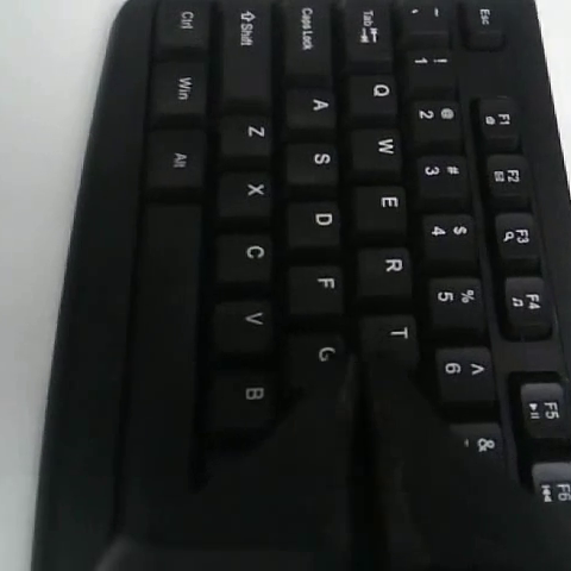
In the left-right direction, the keyboard at pixel (x=324, y=181) is displaced from the claw by 0.9 cm to the left.
Viewed through the wrist-mounted camera, the keyboard at pixel (x=324, y=181) is displaced vertically from the gripper's boresight by 3.7 cm up.
To be level with the keyboard at pixel (x=324, y=181), the gripper must still advance 6.4 cm.
